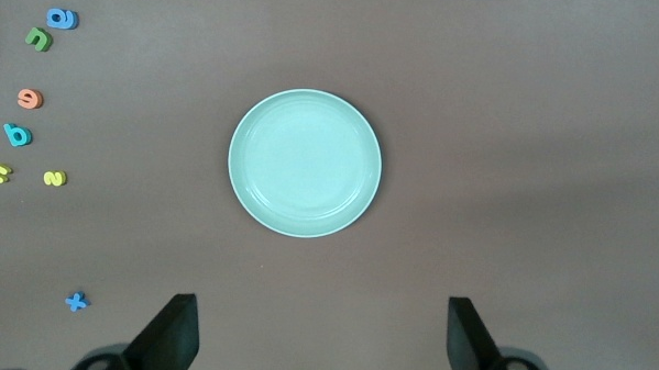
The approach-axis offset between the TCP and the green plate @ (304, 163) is 414mm.
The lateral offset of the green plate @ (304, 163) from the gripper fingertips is 54mm to the left.
